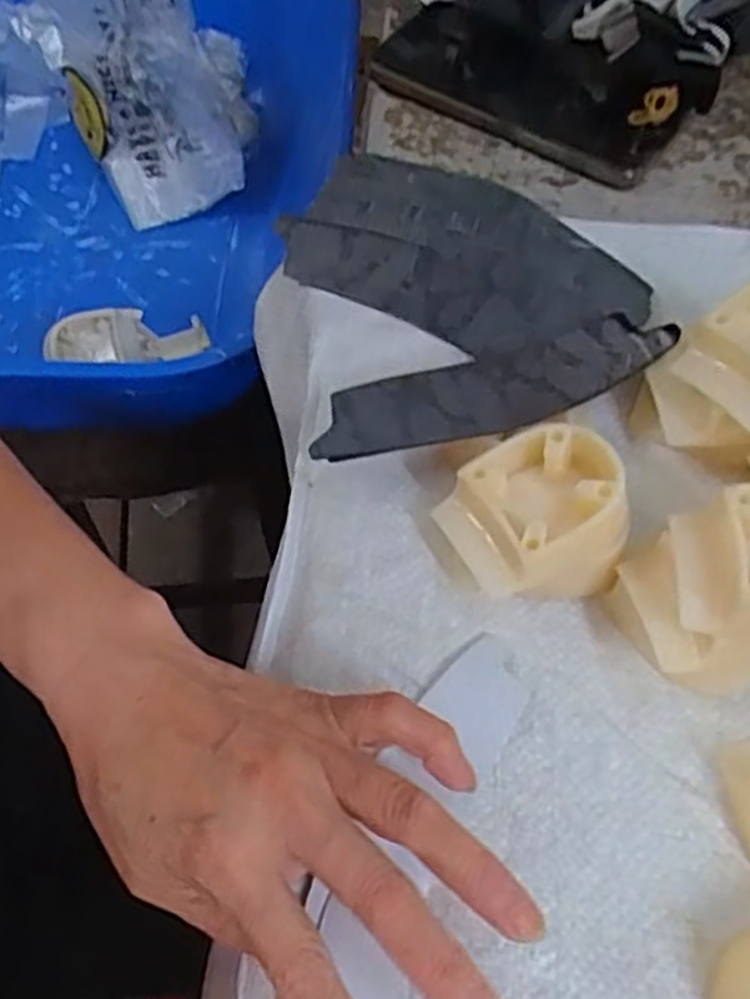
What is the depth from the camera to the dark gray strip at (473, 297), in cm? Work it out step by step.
Edges: (297, 282), (649, 285)
Actual span across the view ≈ 15.4 cm
Span in pixels = √((649 − 297)² + (285 − 282)²) = 352 px
Focal length ≈ 840 px
Depth = focal length × actual span ÷ span in pixels = 840 × 15.4 ÷ 352 = 36.8 cm
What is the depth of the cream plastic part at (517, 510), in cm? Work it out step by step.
Edges: (431, 514), (628, 513)
Actual span across the view ≈ 7.1 cm
Span in pixels = √((628 − 431)² + (514 − 513)²) = 197 px
Depth = focal length × actual span ÷ span in pixels = 840 × 7.1 ÷ 197 = 30.3 cm
